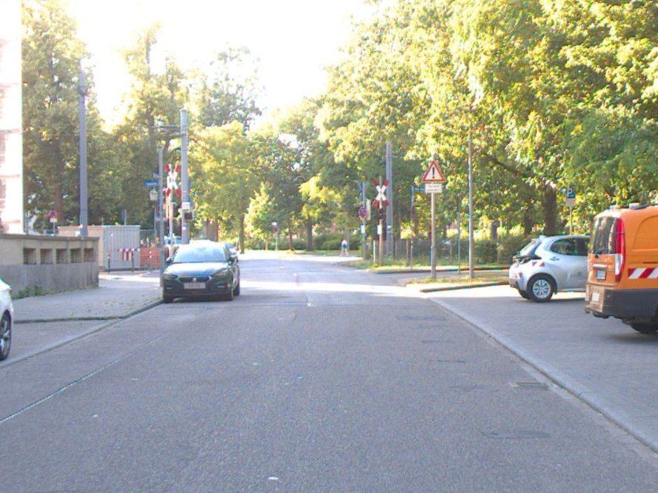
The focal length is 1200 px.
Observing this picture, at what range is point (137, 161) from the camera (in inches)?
3100

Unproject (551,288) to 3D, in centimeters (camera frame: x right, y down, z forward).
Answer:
(524, 94, 2787)

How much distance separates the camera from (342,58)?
156ft

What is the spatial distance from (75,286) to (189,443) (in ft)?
88.6

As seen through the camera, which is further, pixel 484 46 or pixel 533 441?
pixel 484 46

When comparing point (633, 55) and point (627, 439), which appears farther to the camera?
point (633, 55)

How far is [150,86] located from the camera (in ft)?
252

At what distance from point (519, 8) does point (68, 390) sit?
20631 mm

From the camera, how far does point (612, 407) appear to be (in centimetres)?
1096

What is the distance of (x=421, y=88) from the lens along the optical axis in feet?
131

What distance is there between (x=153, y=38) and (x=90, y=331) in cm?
5725

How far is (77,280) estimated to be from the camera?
117 ft

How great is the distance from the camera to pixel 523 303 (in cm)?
2660

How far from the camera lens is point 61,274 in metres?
34.1

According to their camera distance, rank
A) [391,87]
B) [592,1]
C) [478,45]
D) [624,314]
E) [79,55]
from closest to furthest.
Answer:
1. [624,314]
2. [592,1]
3. [478,45]
4. [391,87]
5. [79,55]

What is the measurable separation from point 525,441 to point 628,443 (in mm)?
818

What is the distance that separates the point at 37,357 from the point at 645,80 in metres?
14.7

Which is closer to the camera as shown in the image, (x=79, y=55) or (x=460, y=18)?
(x=460, y=18)

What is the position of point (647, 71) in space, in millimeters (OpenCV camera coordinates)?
(6755, -3556, 24987)

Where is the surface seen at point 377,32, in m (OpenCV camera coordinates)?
(1.81, -7.51, 43.99)

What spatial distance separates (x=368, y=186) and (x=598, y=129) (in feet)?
149

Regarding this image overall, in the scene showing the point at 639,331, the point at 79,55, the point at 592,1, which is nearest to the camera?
the point at 639,331

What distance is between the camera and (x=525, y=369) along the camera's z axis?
1479cm
